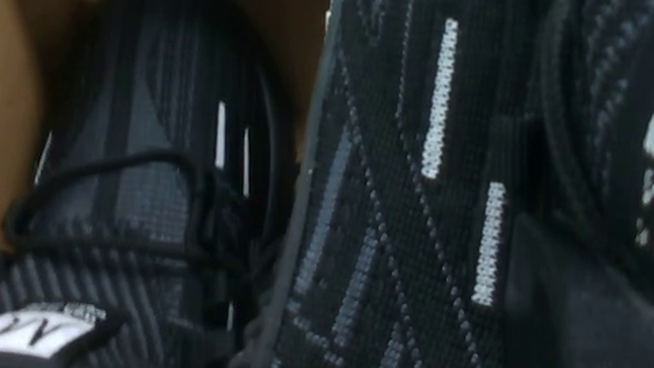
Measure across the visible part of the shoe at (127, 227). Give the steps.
Actual size ≈ 8.0 cm
Edge pixels: (37, 182), (252, 291)
Size in pixels = √((252 - 37)² + (291 - 182)²) = 241 px
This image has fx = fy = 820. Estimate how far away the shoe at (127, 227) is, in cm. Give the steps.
Distance = focal length × actual size / size in pixels = 820 × 8.0 / 241 = 27.2 cm
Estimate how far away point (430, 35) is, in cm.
12.5
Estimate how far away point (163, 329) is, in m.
0.23
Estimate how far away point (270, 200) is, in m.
0.28
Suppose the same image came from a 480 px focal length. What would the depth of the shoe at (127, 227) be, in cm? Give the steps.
Distance = focal length × actual size / size in pixels = 480 × 8.0 / 241 = 15.9 cm
